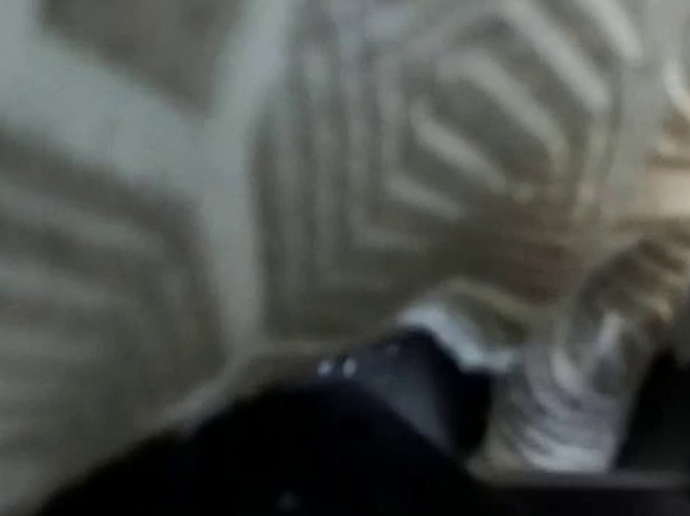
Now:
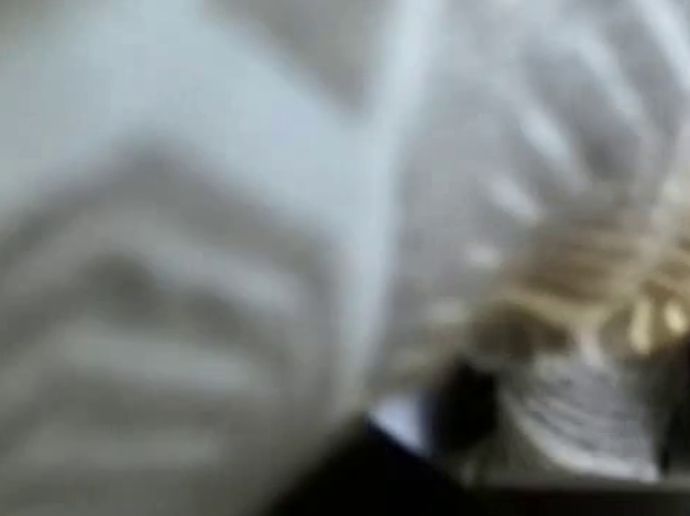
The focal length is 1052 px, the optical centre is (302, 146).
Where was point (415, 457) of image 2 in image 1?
on the gripper
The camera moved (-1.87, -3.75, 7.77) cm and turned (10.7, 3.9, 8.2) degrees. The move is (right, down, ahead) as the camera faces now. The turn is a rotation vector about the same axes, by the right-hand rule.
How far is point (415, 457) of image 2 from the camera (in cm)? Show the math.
In image 1: it moves with the camera, so can't triangulate
Depth by eye ≈ 9.0 cm
